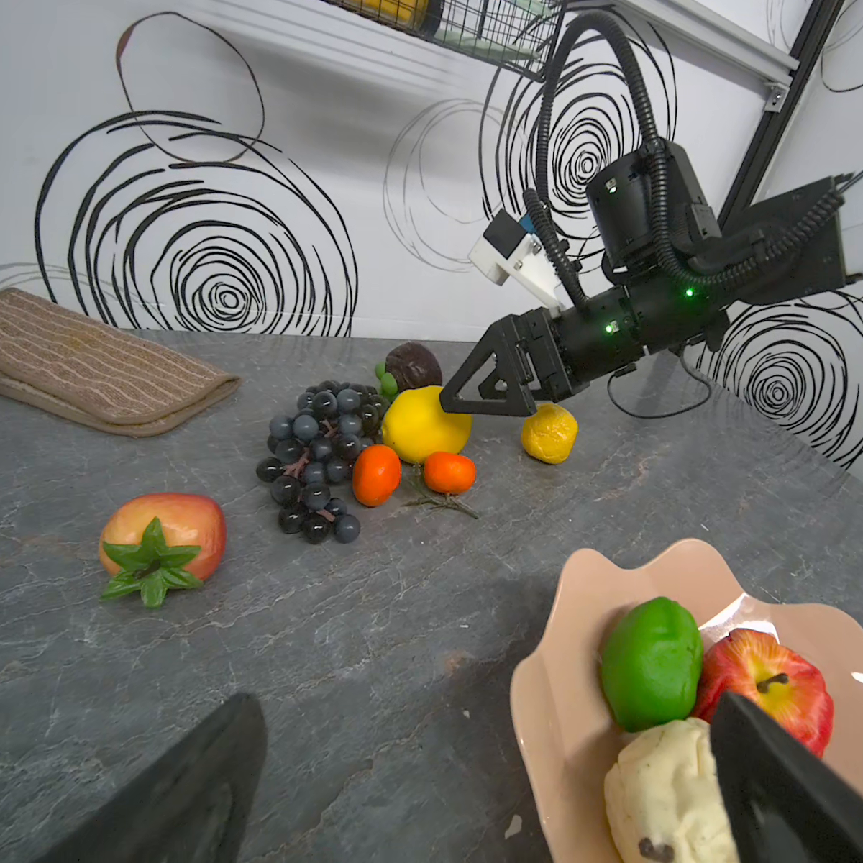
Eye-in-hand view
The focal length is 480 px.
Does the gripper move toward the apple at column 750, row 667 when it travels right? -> yes
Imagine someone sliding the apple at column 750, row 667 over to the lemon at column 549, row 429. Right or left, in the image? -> left
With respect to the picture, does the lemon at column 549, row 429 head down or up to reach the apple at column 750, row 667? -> down
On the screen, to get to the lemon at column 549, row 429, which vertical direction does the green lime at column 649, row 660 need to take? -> up
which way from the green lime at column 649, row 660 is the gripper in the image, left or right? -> left
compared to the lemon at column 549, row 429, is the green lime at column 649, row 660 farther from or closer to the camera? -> closer
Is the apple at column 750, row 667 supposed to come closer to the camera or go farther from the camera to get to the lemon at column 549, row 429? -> farther
